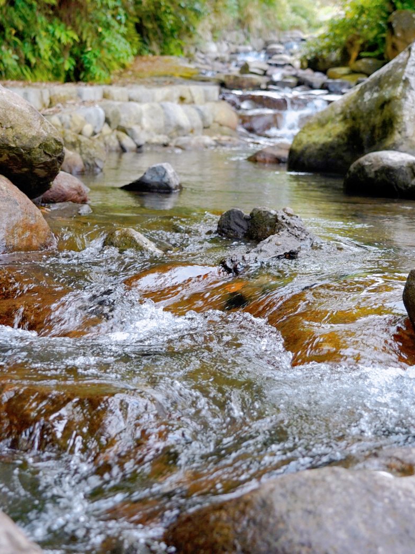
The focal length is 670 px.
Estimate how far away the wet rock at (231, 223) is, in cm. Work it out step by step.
Edges: (219, 219), (248, 228)
Actual size ≈ 25.1 cm
Size in the image = √((248 − 219)² + (228 − 219)²) = 30 px
Depth = focal length × actual size / size in the image = 670 × 25.1 / 30 = 560.6 cm
